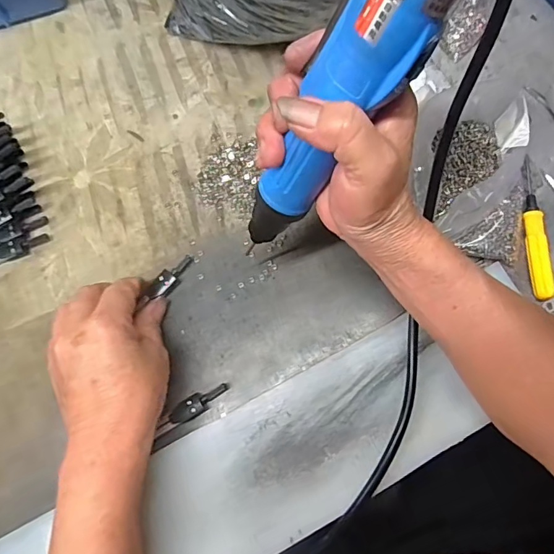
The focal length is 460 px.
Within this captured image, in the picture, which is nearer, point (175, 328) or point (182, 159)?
point (175, 328)

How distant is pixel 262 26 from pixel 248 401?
11.28 inches

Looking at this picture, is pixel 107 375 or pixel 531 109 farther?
pixel 531 109

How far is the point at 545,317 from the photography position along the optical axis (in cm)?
25.2

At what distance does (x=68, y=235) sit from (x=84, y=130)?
96mm

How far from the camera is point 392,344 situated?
0.325 metres

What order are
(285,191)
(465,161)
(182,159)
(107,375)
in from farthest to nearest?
(182,159), (465,161), (107,375), (285,191)

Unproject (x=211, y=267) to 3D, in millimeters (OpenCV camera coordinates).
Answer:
(-48, -9, 376)

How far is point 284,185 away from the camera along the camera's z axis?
0.251 metres

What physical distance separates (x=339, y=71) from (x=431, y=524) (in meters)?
0.396

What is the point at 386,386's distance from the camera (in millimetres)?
321

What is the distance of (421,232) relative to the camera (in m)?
0.240

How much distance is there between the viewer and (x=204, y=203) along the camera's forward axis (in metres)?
0.391

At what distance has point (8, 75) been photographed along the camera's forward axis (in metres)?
0.452

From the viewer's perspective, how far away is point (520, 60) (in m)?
0.373

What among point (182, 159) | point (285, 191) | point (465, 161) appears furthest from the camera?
point (182, 159)

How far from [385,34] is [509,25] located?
0.310m

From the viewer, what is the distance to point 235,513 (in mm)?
316

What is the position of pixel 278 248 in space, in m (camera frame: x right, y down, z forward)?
(0.004, -0.023, 0.372)

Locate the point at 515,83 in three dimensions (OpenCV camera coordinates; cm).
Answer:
(21.3, -17.3, 37.0)

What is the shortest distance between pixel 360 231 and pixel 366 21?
101 millimetres

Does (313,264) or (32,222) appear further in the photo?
(32,222)

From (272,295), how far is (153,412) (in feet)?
0.378
